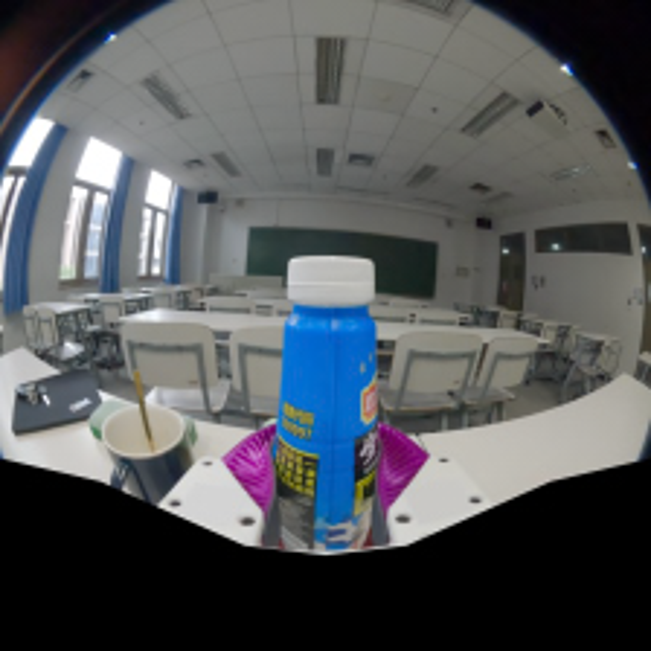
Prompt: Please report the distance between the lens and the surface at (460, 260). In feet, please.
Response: About 23 feet.

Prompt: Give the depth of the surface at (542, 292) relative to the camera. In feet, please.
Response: It's about 15 feet away.

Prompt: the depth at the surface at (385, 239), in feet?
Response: I'd estimate 21 feet.

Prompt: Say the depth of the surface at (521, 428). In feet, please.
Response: About 1 foot.

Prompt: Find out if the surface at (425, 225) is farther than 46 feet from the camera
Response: no

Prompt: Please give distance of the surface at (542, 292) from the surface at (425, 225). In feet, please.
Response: They're about 13 feet apart.

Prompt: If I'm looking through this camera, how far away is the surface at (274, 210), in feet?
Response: The depth is 20 feet.

